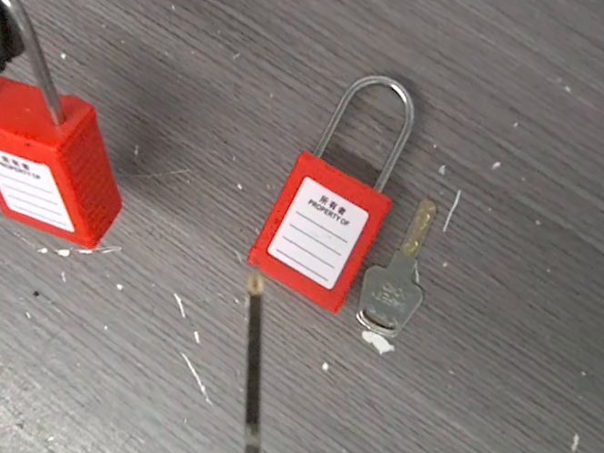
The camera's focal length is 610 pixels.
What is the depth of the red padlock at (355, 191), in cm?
22.1
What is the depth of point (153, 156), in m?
0.252
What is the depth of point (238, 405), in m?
0.240
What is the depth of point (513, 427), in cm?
23.4
